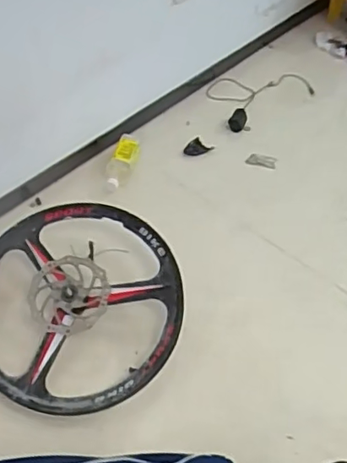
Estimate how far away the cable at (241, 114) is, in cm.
162.1
